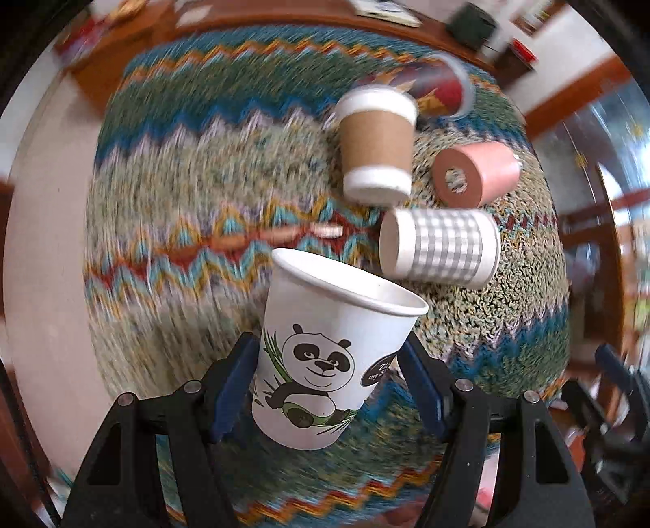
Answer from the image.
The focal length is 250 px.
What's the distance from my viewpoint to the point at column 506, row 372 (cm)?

23.8 centimetres from the camera.

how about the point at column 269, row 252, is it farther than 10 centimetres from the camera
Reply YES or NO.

YES

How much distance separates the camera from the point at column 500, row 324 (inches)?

Around 9.4 inches.

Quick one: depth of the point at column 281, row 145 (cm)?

Estimated at 20.8 centimetres.

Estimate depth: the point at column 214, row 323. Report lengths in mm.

Looks like 184 millimetres.

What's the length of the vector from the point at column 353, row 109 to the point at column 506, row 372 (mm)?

They're about 337 millimetres apart.

